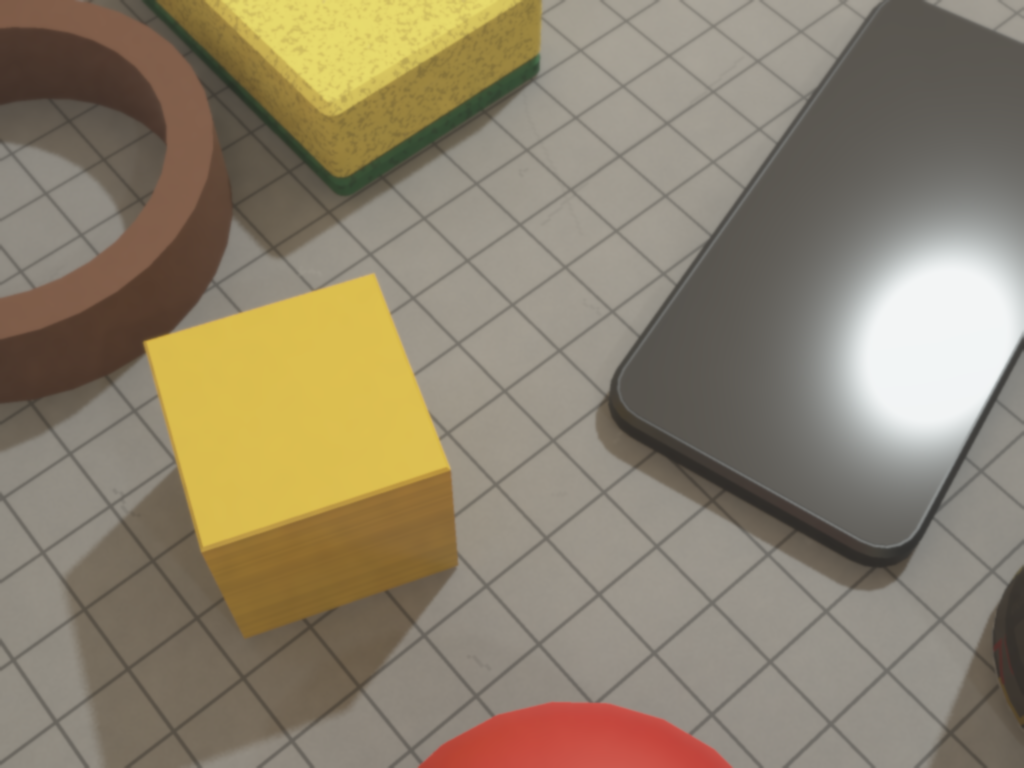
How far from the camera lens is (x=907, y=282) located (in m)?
0.290

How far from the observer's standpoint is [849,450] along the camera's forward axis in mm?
269

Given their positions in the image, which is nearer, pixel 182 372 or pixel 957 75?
pixel 182 372

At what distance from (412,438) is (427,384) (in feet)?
0.186

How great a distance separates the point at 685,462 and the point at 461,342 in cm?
5.6

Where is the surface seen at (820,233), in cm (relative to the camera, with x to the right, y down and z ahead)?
(6.9, -3.4, 29.7)

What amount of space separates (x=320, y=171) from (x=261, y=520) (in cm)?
11.4

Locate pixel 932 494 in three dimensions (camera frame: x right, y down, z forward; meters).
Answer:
(0.084, 0.022, 0.264)

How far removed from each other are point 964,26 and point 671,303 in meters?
0.113

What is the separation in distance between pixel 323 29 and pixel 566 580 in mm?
133

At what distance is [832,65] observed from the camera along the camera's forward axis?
0.324 metres

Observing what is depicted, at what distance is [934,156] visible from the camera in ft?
1.010

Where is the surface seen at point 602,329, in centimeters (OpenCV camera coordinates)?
(2.0, -1.2, 29.3)

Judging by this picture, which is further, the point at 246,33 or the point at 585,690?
the point at 246,33

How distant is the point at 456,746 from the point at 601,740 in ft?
0.074

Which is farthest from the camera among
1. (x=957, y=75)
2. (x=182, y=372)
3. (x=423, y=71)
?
(x=957, y=75)

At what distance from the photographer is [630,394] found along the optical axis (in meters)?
0.276

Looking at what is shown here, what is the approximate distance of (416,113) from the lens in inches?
12.05

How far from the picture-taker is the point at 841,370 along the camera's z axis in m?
0.279

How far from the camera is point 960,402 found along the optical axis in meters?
0.275

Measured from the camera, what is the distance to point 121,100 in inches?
12.56

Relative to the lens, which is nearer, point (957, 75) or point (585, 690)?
point (585, 690)

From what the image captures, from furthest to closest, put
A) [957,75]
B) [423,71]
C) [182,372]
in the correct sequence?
[957,75] → [423,71] → [182,372]
